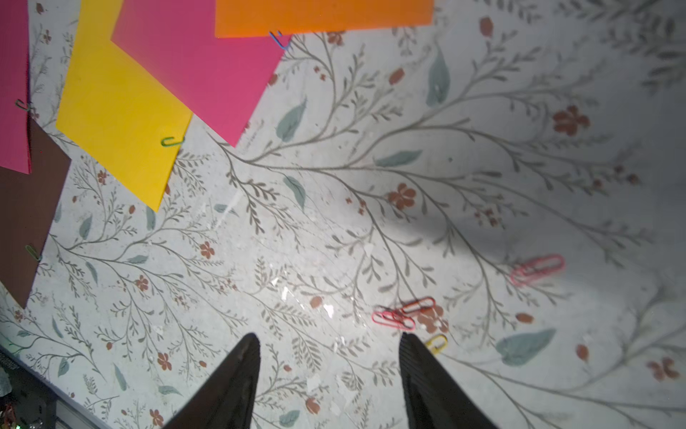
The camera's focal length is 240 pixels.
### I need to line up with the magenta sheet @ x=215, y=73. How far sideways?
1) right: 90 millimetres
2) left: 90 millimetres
2

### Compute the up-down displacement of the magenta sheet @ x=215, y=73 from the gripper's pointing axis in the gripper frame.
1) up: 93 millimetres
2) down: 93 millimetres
1

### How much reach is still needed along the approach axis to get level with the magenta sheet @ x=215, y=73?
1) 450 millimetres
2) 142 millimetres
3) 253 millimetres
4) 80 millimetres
2

